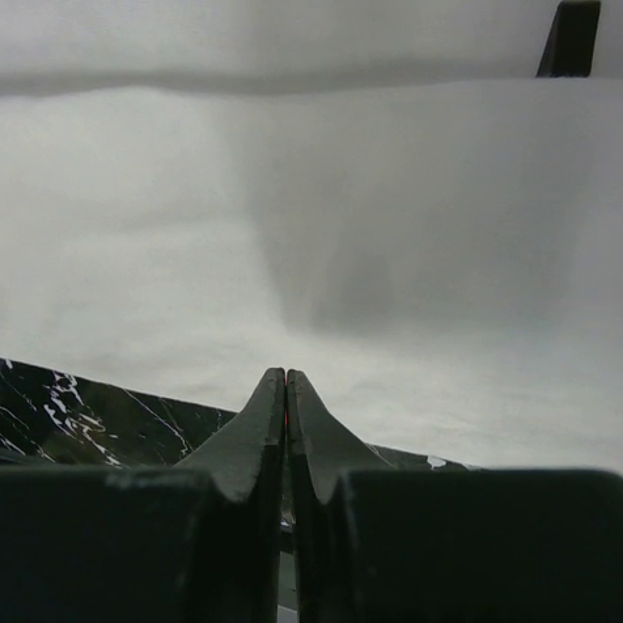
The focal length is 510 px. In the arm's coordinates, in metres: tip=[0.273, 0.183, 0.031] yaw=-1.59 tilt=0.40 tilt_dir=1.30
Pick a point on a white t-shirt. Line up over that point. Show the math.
White t-shirt: pixel (258, 216)
Spot straight below the gripper: (311, 328)
Error right in the image ≈ -0.016 m
Error up in the image ≈ 0.039 m
Image right, in the arm's axes = (cos(yaw), sin(yaw)) = (cos(-1.59), sin(-1.59)) = (-0.019, -1.000)
Image up, in the arm's axes = (-sin(yaw), cos(yaw)) = (1.000, -0.019)
Move = error right × image right + error up × image up = -0.016 × (-0.019, -1.000) + 0.039 × (1.000, -0.019) = (0.039, 0.015) m
Goal = tip + move = (0.273, 0.183) + (0.039, 0.015) = (0.312, 0.198) m
Distance to move = √(0.039² + 0.015²) = 0.042 m
Lined up to begin with (within 0.02 m)? 0.042 ≥ 0.02, so no
